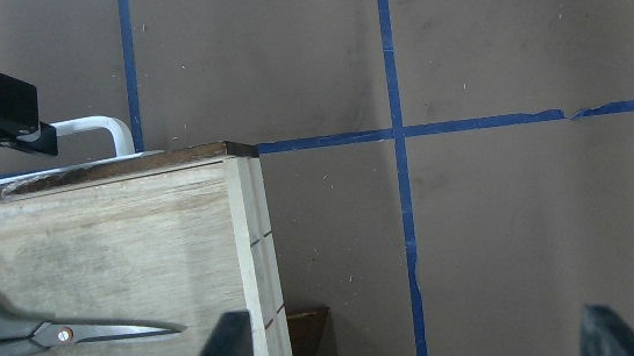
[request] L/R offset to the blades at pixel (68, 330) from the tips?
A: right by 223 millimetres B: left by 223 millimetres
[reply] B
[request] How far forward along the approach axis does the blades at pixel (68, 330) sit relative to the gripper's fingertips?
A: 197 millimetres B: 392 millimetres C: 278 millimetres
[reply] A
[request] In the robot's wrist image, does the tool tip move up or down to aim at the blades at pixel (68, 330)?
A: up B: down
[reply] B
